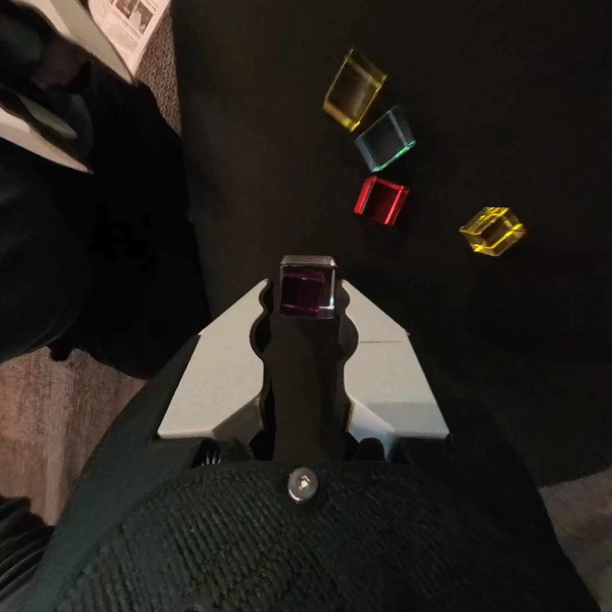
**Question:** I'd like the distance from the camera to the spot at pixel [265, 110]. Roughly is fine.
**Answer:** Around 17 cm

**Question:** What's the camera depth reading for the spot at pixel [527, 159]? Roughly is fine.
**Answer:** Around 18 cm

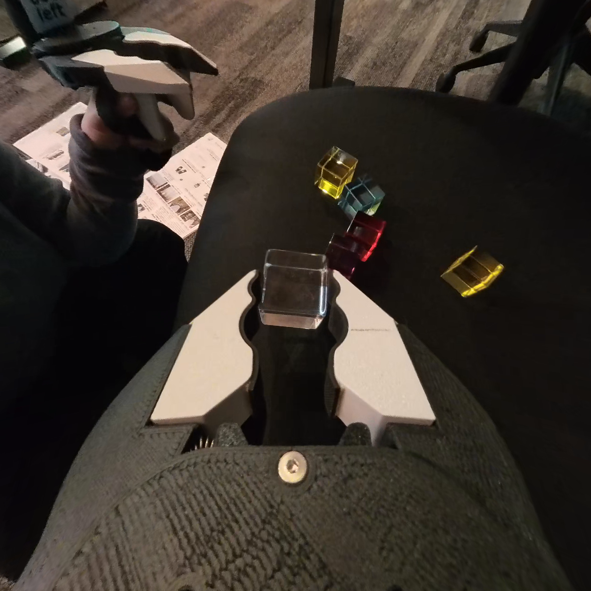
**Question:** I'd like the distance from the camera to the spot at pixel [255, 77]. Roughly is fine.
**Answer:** Around 102 cm

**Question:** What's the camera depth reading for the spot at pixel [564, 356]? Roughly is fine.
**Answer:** Around 18 cm

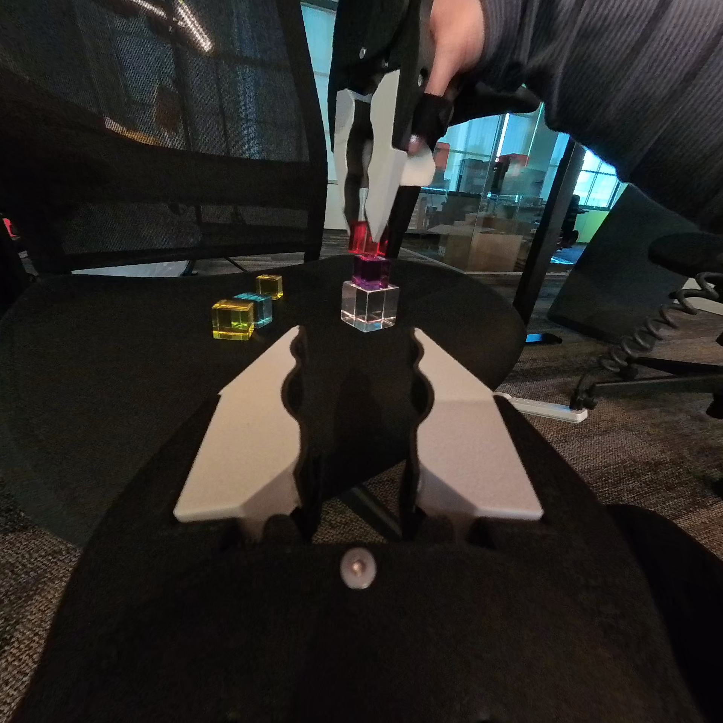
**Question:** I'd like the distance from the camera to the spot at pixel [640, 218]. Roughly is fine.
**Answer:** Around 143 cm

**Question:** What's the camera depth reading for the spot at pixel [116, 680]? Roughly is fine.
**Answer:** Around 4 cm

